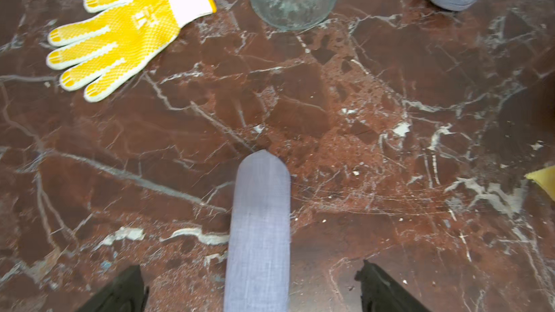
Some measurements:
What forward distance along the gripper's axis separates the fingertips from the eyeglass case at column 258, row 244? Report lengths in mm. Roughly is fine. Just the number.
89
what's the side-to-side gap from the fingers to the eyeglass case at column 258, row 244
Report lengths in mm. Roughly is fine. Just the number. Positive means right.
6
